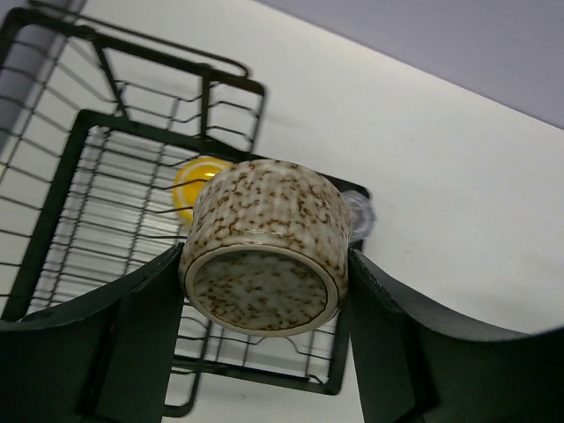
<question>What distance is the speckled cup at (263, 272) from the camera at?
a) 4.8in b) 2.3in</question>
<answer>a) 4.8in</answer>
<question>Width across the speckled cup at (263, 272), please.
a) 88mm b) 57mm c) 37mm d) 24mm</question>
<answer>b) 57mm</answer>
